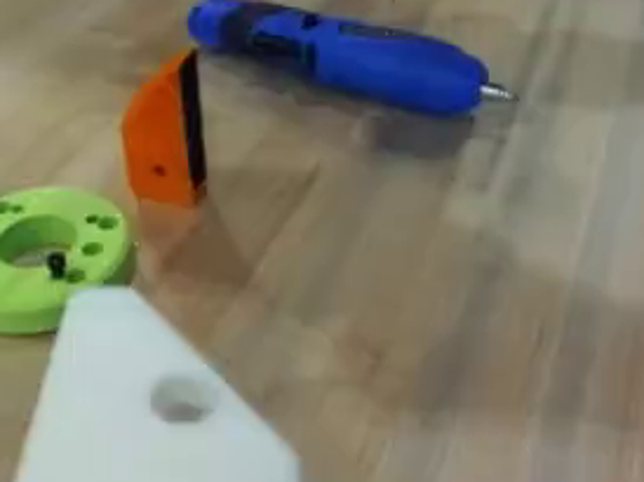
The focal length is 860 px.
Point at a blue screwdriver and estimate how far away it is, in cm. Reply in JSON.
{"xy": [398, 67], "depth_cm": 51.0}
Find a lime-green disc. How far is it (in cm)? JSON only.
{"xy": [5, 290], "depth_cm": 38.4}
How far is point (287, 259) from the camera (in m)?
0.427
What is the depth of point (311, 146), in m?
0.506
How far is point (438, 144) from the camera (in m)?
0.507
